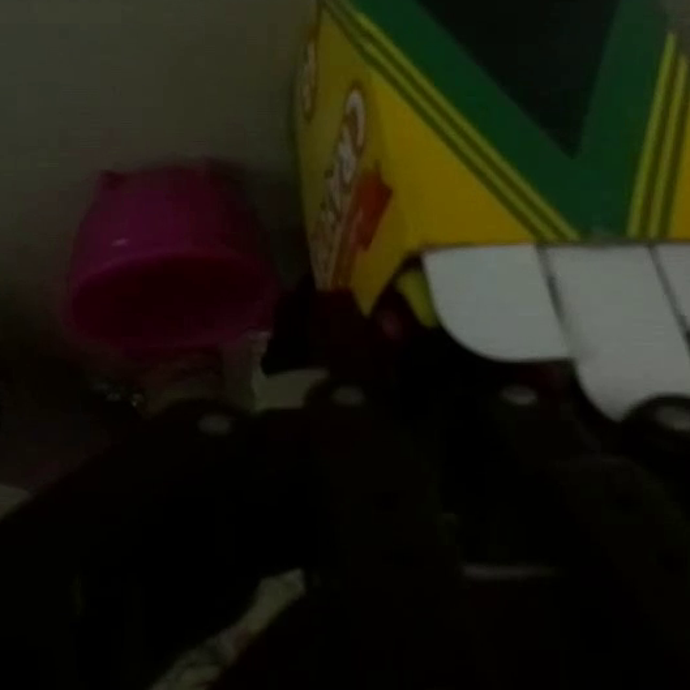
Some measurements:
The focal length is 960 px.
How wide does the magenta cup at (172, 285) measure in millimeters? Use a full sentence. Answer: The breadth of the magenta cup at (172, 285) is about 49 mm.
Depth reading at the magenta cup at (172, 285) in millimeters? Use a full sentence. Answer: The depth of the magenta cup at (172, 285) is 272 mm.
What's the distance to the yellow-and-green cardboard crayon box at (509, 121) from the camera position in millimeters? Use a full sentence. Answer: The camera sees the yellow-and-green cardboard crayon box at (509, 121) at a depth of 158 mm.
Length of the straight line joining the magenta cup at (172, 285) and the yellow-and-green cardboard crayon box at (509, 121) in millimeters? Use a full sentence. Answer: In the real scene, the magenta cup at (172, 285) and the yellow-and-green cardboard crayon box at (509, 121) are separated by 133 mm, point to point.
